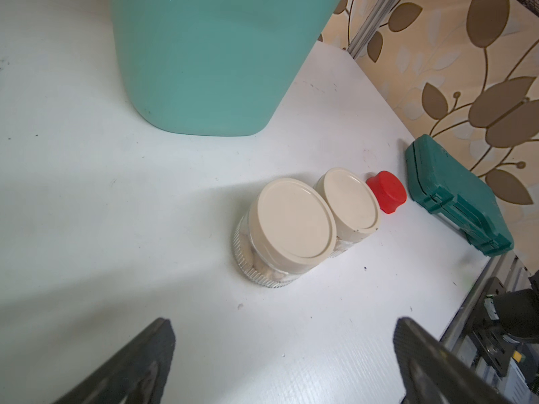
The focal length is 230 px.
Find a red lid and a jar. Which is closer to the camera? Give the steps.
Red lid: pixel (387, 187), depth ≈ 38.1 cm
Jar: pixel (286, 230), depth ≈ 18.4 cm
Compare the depths: 18.4 < 38.1
Answer: jar
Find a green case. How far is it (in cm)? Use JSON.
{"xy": [445, 188], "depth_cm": 42.9}
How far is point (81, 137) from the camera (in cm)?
21.3
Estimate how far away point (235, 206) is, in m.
0.255
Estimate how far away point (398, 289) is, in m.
0.314
